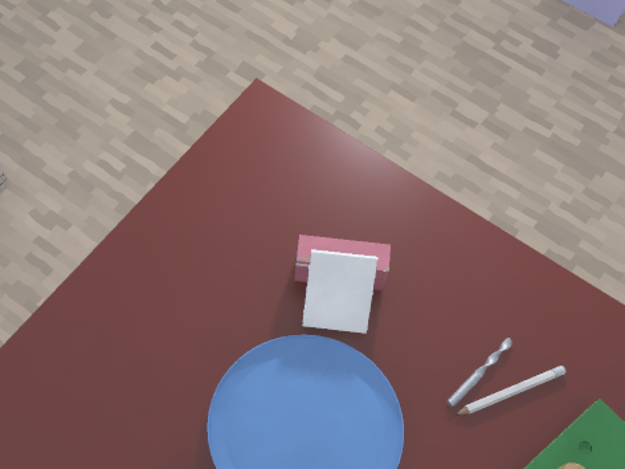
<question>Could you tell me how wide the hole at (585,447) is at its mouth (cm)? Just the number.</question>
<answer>1.5</answer>
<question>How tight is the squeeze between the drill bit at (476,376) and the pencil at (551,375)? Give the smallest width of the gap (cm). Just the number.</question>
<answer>0.7</answer>
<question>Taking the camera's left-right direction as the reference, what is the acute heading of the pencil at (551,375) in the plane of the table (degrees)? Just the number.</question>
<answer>24</answer>
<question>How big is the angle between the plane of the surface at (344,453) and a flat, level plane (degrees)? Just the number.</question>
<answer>0</answer>
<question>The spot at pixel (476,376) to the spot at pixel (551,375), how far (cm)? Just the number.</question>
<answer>8.8</answer>
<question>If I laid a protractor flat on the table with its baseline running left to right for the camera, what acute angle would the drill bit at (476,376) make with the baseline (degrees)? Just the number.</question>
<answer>46</answer>
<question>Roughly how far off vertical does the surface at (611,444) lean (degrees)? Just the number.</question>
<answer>90</answer>
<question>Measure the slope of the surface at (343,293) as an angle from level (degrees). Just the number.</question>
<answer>44</answer>
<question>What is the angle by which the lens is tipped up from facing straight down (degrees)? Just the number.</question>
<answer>29</answer>
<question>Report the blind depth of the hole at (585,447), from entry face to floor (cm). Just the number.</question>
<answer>0.3</answer>
